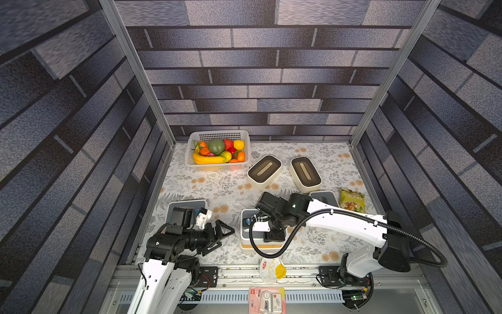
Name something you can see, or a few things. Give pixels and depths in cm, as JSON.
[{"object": "yellow-green toy lemon", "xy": [226, 154], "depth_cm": 106.1}, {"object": "yellow toy banana", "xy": [199, 159], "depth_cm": 102.0}, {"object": "white plastic fruit basket", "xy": [207, 150], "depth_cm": 109.7}, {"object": "orange toy fruit", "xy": [241, 156], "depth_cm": 108.5}, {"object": "aluminium rail", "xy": [297, 273], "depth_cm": 78.1}]
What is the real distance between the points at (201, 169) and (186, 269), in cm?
51.9
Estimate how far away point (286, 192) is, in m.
1.01
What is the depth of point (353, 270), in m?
0.62
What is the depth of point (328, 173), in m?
1.08
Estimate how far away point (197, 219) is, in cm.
68.0
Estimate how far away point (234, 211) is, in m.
0.94
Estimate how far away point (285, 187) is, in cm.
102.4
